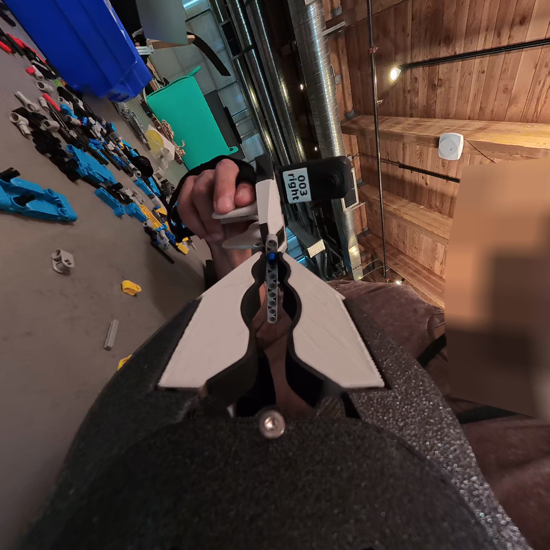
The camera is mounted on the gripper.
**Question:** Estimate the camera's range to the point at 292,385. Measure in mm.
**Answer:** 78 millimeters

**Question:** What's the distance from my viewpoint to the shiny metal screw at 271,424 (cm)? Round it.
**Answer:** 5 centimeters

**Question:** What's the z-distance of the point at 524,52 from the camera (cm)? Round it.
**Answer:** 184 centimeters

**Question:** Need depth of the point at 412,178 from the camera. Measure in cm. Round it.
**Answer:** 356 centimeters

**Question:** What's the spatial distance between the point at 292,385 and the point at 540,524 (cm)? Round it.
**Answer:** 33 centimeters

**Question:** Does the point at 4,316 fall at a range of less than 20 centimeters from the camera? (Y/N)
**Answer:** Y

